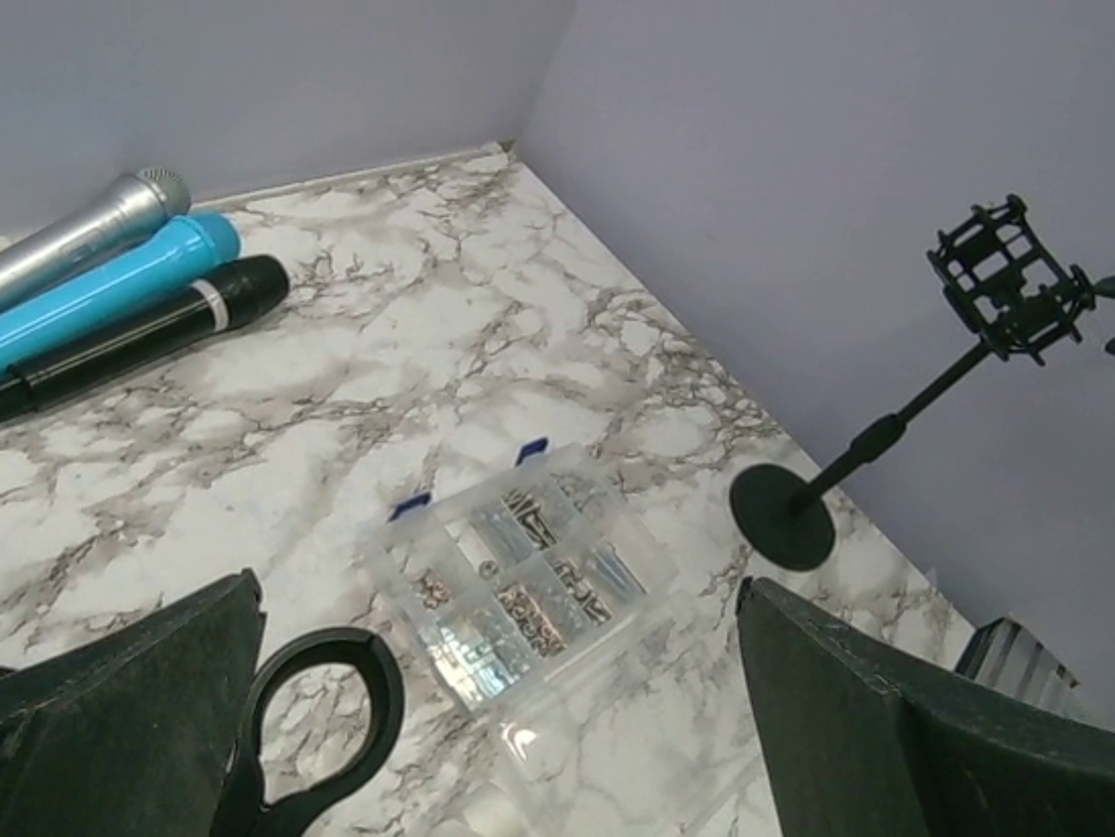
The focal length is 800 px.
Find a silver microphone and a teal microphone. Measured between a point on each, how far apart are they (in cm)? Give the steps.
Silver microphone: at (145, 198), depth: about 57.2 cm
Teal microphone: at (198, 242), depth: about 56.7 cm
Offset across the image: about 5.4 cm
Depth offset = 57.2 - 56.7 = 0.5 cm
Total distance = sqrt(offset across the image^2 + depth offset^2) = sqrt(5.4^2 + 0.5^2) = 5.4 cm
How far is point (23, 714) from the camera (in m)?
0.084
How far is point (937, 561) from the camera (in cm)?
81.9
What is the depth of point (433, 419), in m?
0.627
